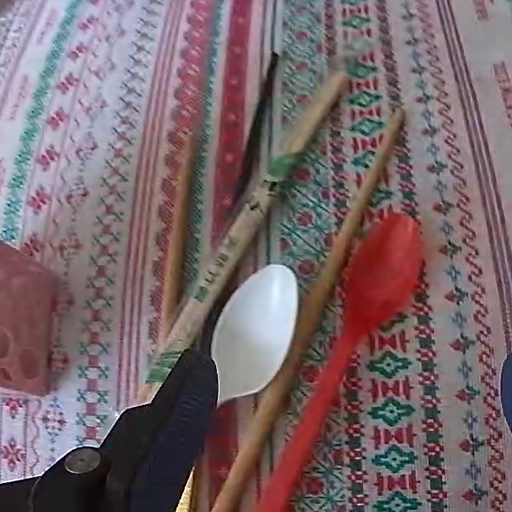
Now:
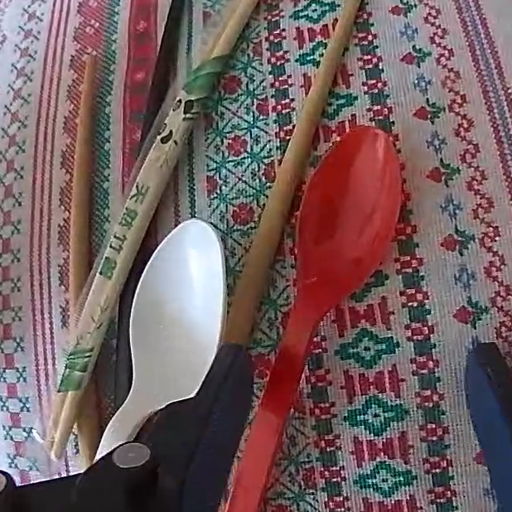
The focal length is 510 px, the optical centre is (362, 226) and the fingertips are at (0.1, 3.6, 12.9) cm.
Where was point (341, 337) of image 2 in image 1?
[371, 355]
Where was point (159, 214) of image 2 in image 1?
[242, 261]
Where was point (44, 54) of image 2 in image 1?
[143, 125]
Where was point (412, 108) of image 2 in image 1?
[431, 204]
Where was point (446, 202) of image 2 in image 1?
[450, 269]
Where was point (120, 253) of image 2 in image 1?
[213, 285]
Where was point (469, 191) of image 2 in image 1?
[466, 262]
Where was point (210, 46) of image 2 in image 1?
[288, 144]
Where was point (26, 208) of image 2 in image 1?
[123, 244]
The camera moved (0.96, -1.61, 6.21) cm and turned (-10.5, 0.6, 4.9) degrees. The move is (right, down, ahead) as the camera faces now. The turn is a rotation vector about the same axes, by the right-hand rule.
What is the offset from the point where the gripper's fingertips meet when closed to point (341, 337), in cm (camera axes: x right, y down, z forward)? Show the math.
In image 1: (371, 355)
Lens distortion: small
Without the rotation = (371, 355) rotated by (10.5, -0.6, -4.9) degrees = (372, 258)
Disparity in y = 258 - 337 = -79 px
Pixels from centre = 258 - 226 = 32 px
Depth = (focal length * move down - pixels from centre * move ahead) / disparity = (510 * (-1.61) - 32 * 6.21) / (-79) = (-821.1 - 198.72) / (-79) = -1019.82 / (-79) = 12.9 cm
Right of the camera = (x - centre x) * depth / focal length = (341 - 362) * 12.9 / 510 = -0.5 cm
Down from the camera = (y - centre y) * depth / focal length = (337 - 226) * 12.9 / 510 = 2.8 cm
From the fingertips = (right, down, depth) - fingertips = (-0.5, 2.8, 12.9) - (0.1, 3.6, 12.9) = (-0.6, -0.8, 0.0) cm
Is that point where the fingertips would close? yes
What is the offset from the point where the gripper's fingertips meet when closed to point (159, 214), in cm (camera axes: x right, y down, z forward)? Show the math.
In image 1: (242, 261)
Lens distortion: too large to triangulate
Depth by eye ≈ 15.2 cm
Right of the camera ≈ -6.4 cm
Down from the camera ≈ -0.4 cm
From the fingertips = (right, down, depth) - fingertips = (-6.4, -0.4, 15.2) - (0.1, 3.6, 12.9) = (-6.5, -4.0, 2.3) cm
Is that point where the fingertips would close? no
